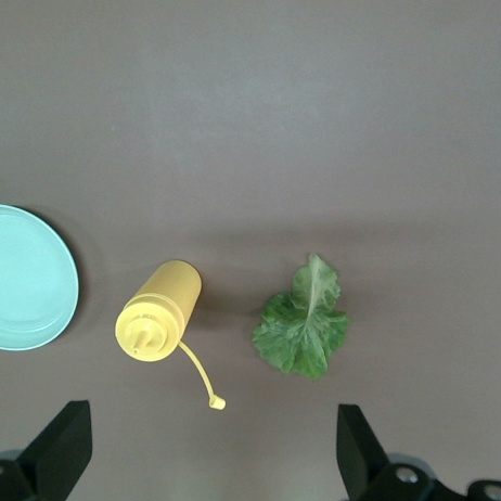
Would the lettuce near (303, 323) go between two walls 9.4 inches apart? Yes
